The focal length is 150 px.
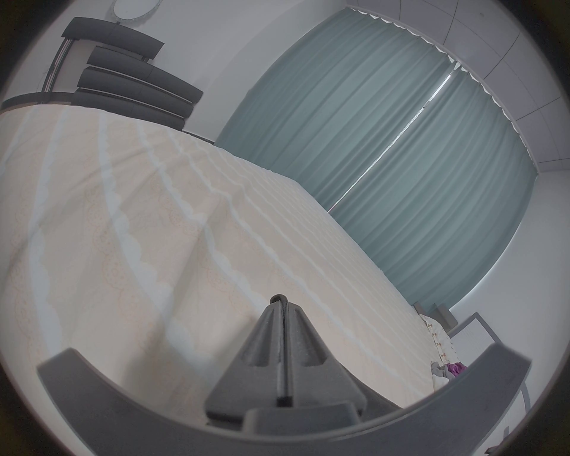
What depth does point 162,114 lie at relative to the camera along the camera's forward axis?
3.316 feet

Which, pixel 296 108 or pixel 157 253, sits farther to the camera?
pixel 296 108

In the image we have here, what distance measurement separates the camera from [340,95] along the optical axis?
1.140 m

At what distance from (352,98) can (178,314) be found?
5.855 feet

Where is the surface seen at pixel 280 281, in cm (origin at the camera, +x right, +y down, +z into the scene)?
(-0.5, 6.6, 18.4)

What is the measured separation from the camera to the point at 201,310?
9.6cm

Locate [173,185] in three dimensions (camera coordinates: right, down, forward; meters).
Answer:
(-0.145, -0.056, 0.171)

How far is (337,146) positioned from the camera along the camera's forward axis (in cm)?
124.7

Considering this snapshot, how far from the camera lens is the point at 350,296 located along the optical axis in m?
0.295

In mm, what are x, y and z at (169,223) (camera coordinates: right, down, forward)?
(-113, -5, 129)

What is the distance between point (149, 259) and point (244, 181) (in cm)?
30.4

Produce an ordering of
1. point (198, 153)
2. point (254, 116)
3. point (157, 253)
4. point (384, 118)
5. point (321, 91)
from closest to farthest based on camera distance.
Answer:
point (157, 253), point (198, 153), point (384, 118), point (321, 91), point (254, 116)

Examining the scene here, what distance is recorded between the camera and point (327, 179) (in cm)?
132.5

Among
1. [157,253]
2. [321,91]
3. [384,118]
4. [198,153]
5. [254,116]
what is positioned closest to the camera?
[157,253]

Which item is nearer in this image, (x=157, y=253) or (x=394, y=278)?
(x=157, y=253)

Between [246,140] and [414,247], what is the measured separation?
6.738 ft

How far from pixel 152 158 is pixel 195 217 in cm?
13.1

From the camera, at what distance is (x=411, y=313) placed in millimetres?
711

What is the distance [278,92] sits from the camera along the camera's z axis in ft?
4.454

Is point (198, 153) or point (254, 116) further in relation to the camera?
point (254, 116)

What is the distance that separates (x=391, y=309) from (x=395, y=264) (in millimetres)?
971

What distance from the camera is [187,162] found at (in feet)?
0.771

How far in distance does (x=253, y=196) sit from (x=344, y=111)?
1.451 metres
